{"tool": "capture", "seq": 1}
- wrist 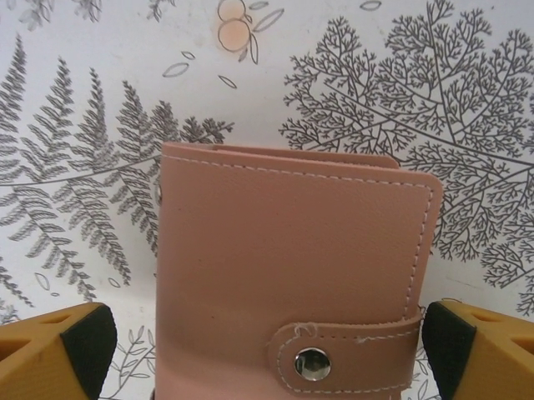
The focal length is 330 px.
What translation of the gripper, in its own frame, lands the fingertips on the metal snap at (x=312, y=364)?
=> Right 11 mm, down 3 mm, back 12 mm
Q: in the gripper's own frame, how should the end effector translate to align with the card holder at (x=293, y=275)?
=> Right 6 mm, up 19 mm
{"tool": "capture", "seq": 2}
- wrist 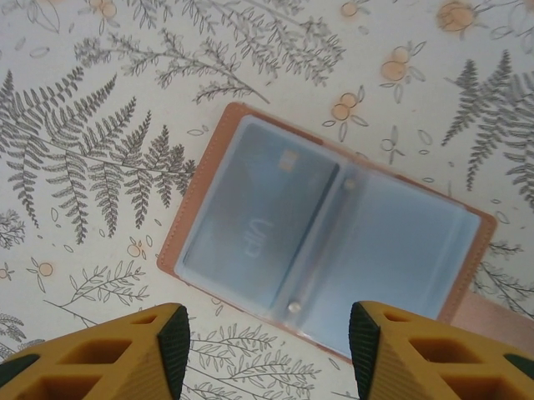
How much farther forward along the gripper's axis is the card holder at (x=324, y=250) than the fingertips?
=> 78 mm
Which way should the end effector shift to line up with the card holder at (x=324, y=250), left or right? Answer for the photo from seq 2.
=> Right
